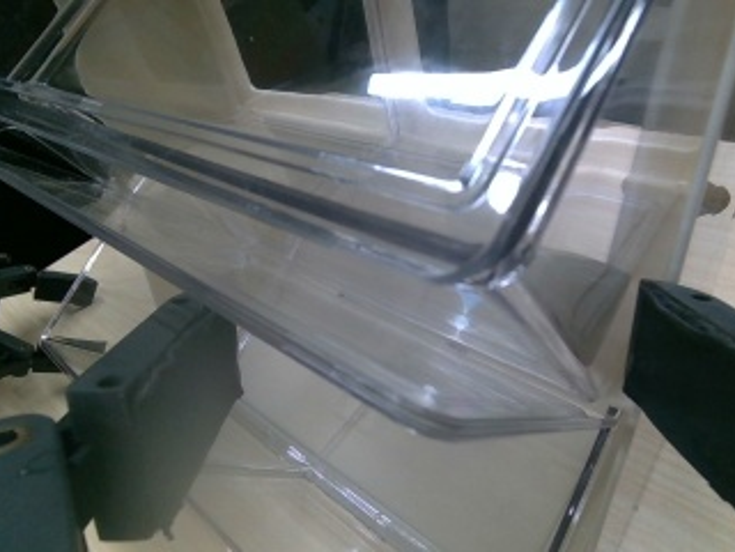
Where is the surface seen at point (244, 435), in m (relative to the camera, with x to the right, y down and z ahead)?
(-0.070, 0.091, 0.288)

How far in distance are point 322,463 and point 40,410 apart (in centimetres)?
21.6

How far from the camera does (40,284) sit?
403 millimetres

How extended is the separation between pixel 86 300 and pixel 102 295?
0.012 meters

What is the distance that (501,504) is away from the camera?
225 mm

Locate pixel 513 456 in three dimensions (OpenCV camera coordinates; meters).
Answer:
(0.071, 0.088, 0.240)

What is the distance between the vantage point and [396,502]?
0.779ft

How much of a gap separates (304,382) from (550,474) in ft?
0.484

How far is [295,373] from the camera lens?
12.29 inches

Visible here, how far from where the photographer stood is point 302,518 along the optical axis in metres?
0.244

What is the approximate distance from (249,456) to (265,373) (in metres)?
0.056

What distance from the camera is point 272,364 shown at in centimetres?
32.3

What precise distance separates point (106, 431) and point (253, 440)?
0.760ft

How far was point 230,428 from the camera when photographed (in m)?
0.294

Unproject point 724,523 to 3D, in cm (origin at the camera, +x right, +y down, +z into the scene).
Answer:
(14.7, 10.2, 19.8)

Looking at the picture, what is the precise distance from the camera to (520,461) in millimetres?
238

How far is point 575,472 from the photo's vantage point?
227 mm
